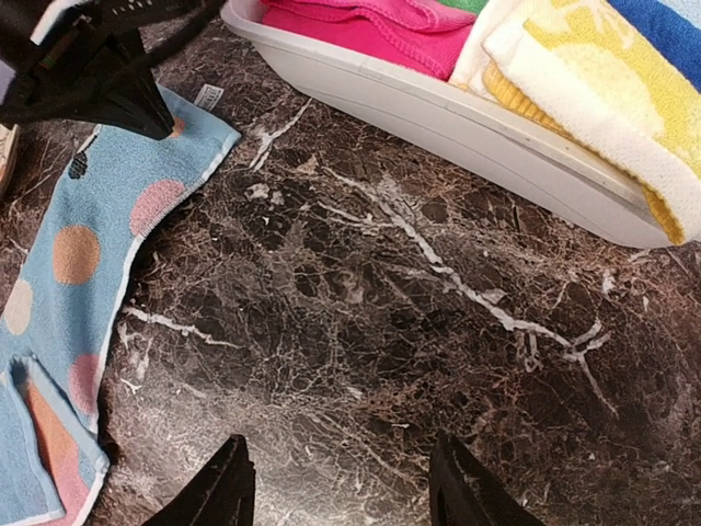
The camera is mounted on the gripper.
Can you tell how far the spot at (91, 475) is from the camera? Answer in centimetres.
18.1 cm
Looking at this photo, what's the depth of the spot at (232, 149)? Answer in centimetres.
25.0 cm
How far back from the lens is the spot at (643, 149)? Answer in centimetres.
9.4 cm
Tell me the distance from the camera to the spot at (55, 347). Answer in centimetres.
20.6 cm
What is the depth value of the spot at (66, 264)? Answer in centimetres.
21.5 cm
Estimate how far from the lens the spot at (107, 438) is. Answer in centimetres.
19.6 cm
How far away from the viewer does the spot at (367, 180) sit? Answer in centimetres.
22.6 cm
Straight-line distance, the spot at (367, 180) to the spot at (232, 149)? Answer in centimetres.
10.0 cm
